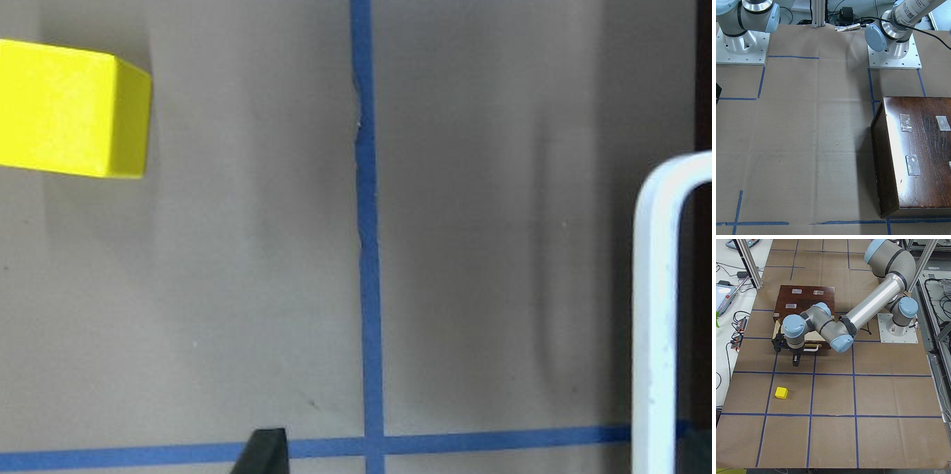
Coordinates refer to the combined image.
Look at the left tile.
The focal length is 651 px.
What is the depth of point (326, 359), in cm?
33.8
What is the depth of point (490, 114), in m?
0.331
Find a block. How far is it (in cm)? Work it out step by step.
Location: (67, 112)
Edge pixels: (60, 172), (75, 50)
Size in pixels = √((75 − 60)² + (172 − 50)²) = 123 px
True size ≈ 5.0 cm
Depth = focal length × true size ÷ size in pixels = 651 × 5.0 ÷ 123 = 26.5 cm
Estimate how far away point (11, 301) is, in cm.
32.1
